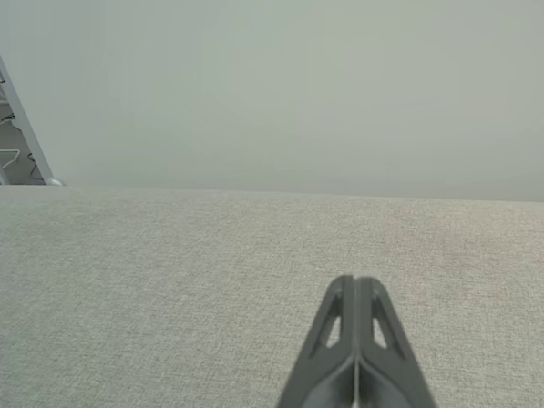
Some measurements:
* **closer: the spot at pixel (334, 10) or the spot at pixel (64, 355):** the spot at pixel (64, 355)
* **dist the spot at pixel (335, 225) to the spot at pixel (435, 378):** 7.4 in
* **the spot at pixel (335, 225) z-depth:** 15.8 in
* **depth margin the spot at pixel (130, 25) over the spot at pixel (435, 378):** 18.3 in
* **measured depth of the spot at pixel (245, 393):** 9.7 in
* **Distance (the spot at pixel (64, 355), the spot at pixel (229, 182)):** 19.6 in
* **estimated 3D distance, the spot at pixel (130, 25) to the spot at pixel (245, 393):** 23.8 in
